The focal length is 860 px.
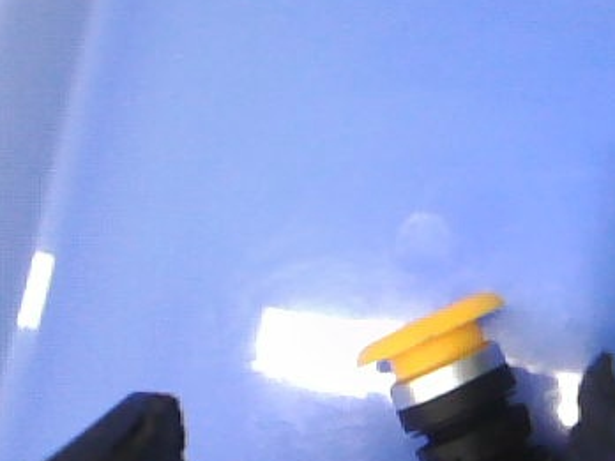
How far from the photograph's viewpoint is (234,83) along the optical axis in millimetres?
255

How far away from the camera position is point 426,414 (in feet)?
0.647

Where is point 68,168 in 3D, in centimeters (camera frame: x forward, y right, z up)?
(26.0, -6.9, 1.8)

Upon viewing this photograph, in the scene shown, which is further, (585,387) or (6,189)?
(6,189)

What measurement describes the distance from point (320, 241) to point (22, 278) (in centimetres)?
8.5

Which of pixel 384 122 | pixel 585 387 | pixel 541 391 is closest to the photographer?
pixel 585 387

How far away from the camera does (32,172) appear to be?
0.835ft

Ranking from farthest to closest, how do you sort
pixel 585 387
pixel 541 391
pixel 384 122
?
pixel 384 122, pixel 541 391, pixel 585 387

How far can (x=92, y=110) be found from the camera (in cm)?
26.2

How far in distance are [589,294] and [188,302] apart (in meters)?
0.110

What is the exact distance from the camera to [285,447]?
0.234 metres

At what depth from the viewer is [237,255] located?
0.246 m

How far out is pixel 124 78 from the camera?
262mm

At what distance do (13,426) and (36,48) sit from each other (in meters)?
0.105

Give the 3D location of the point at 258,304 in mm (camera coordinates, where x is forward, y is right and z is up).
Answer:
(242, -13, -21)

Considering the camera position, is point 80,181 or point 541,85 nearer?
point 541,85

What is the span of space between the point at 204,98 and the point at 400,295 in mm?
82

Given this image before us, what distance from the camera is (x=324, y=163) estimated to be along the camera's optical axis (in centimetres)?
24.5

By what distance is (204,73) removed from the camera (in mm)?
258

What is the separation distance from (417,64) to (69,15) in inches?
4.01

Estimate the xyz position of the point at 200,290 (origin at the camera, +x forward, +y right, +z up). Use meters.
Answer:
(0.246, -0.030, -0.017)

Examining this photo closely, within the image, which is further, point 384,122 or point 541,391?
point 384,122

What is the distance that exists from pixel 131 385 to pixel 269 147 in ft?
0.253
